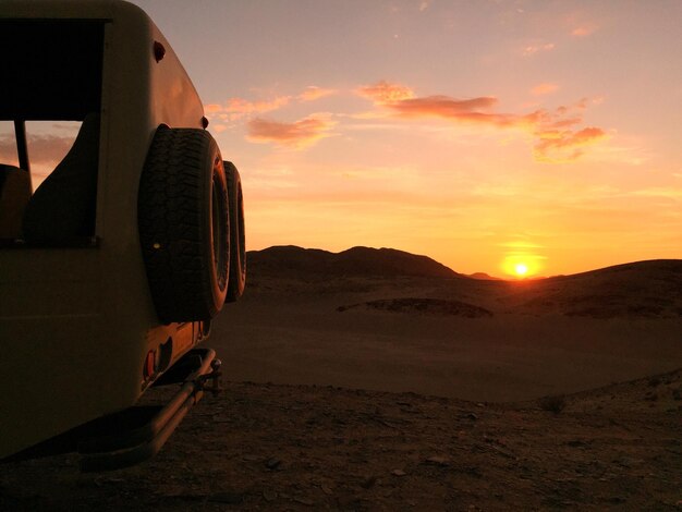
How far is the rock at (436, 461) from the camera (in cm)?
536.3
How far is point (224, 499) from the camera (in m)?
4.480
